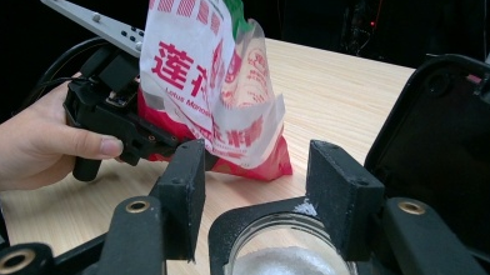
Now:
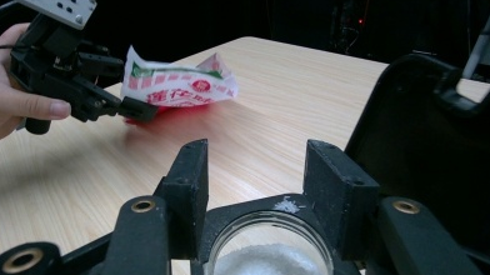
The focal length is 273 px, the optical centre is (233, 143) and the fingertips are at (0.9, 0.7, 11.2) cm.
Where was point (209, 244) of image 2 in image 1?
[228, 245]
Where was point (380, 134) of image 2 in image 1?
[409, 137]
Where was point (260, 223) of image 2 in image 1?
[279, 225]
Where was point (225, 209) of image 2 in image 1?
[243, 210]
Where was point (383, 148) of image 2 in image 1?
[411, 152]
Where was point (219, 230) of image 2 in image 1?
[238, 231]
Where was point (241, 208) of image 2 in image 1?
[260, 209]
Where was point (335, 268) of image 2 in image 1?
[359, 273]
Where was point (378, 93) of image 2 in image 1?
[407, 94]
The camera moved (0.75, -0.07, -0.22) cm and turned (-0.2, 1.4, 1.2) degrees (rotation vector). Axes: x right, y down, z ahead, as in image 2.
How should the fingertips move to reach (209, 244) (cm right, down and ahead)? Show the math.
In image 1: (228, 245)
Lens distortion: small
With the camera's turn undone = (228, 245) rotated by (0.2, -1.4, -1.2) degrees = (223, 244)
Parallax in x = 223 − 209 = 14 px
Pixels from centre = 223 − 233 = -10 px
Depth = (focal length × move right − pixels from centre × move ahead) / parallax = (273 × 0.75 − (-10) × (-0.22)) / 14 = (204.75 − 2.2) / 14 = 202.55 / 14 = 14.5 cm
Right of the camera = (x − centre x) × depth / focal length = (209 − 233) × 14.5 / 273 = -1.3 cm
Down from the camera = (y − centre y) × depth / focal length = (244 − 143) × 14.5 / 273 = 5.4 cm
Offset = (right, down, depth) − fingertips = (-1.3, 5.4, 14.5) − (0.9, 0.7, 11.2) = (-2.2, 4.7, 3.3) cm
Between the fingers? no
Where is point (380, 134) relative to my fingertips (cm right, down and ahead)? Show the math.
In image 1: (409, 137)
Lens distortion: small
With the camera's turn undone = (409, 137) rotated by (0.2, -1.4, -1.2) degrees = (400, 133)
Parallax in x = 400 − 380 = 20 px
Pixels from centre = 400 − 233 = 167 px
Depth = (focal length × move right − pixels from centre × move ahead) / parallax = (273 × 0.75 − 167 × (-0.22)) / 20 = (204.75 − (-36.74)) / 20 = 241.49 / 20 = 12.1 cm
Right of the camera = (x − centre x) × depth / focal length = (380 − 233) × 12.1 / 273 = 6.5 cm
Down from the camera = (y − centre y) × depth / focal length = (134 − 143) × 12.1 / 273 = -0.4 cm
Offset = (right, down, depth) − fingertips = (6.5, -0.4, 12.1) − (0.9, 0.7, 11.2) = (5.6, -1.1, 0.9) cm
Between the fingers? no
